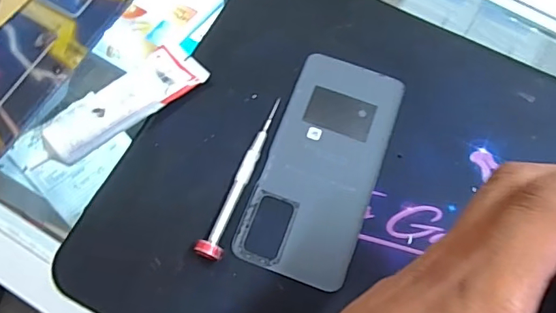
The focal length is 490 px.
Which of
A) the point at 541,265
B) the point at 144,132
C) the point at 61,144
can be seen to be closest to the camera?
the point at 541,265

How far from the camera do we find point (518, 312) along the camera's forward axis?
14.9 centimetres

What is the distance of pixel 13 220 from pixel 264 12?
0.231 m

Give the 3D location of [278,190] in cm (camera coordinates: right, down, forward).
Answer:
(0.1, 2.2, 32.7)

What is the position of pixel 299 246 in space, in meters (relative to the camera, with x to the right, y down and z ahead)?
(0.014, 0.058, 0.314)

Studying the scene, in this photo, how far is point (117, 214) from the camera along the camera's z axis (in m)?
0.320

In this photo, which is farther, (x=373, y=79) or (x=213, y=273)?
(x=373, y=79)

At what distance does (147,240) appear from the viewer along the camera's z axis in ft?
1.033

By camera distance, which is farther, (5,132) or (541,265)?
(5,132)

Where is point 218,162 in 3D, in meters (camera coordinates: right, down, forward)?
(-0.041, 0.004, 0.334)

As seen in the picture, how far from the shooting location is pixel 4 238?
311 millimetres

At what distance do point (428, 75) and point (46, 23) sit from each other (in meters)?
0.287

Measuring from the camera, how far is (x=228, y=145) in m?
0.338

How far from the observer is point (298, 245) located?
31.5 centimetres

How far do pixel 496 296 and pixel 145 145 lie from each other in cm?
25.2

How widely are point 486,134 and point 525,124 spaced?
0.030 metres

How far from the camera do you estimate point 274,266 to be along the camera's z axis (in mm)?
310

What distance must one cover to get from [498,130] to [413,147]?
0.064m

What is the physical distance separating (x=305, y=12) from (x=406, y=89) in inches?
3.82

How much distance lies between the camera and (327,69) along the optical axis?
35.9 cm

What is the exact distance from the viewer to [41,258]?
309mm

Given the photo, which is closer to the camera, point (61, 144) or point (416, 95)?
point (61, 144)

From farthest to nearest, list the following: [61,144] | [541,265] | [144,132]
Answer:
[144,132] → [61,144] → [541,265]
